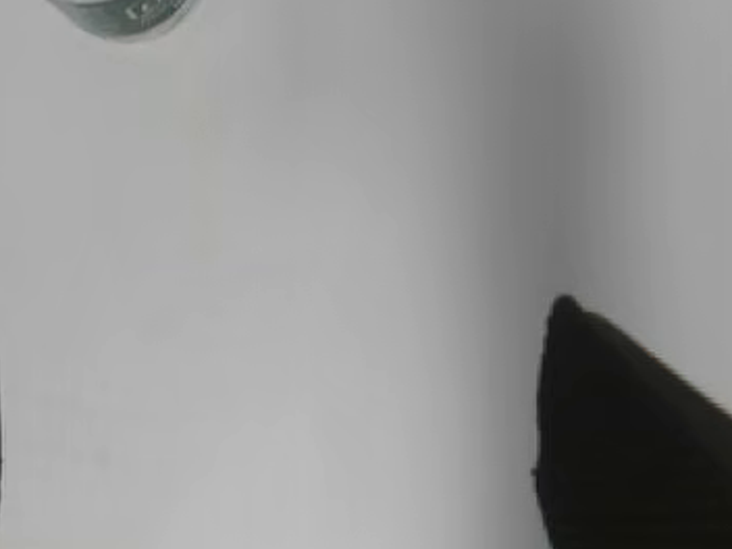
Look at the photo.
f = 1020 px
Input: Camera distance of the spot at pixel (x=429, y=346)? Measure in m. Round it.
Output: 0.42 metres
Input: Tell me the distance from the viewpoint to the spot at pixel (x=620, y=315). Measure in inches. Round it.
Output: 16 inches
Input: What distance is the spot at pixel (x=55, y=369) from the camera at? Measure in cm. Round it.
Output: 42 centimetres
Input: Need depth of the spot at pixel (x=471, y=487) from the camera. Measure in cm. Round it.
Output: 42 centimetres
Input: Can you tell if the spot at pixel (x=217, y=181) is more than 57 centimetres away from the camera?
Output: no
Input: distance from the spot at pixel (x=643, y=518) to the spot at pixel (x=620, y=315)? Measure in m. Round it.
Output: 0.33 metres
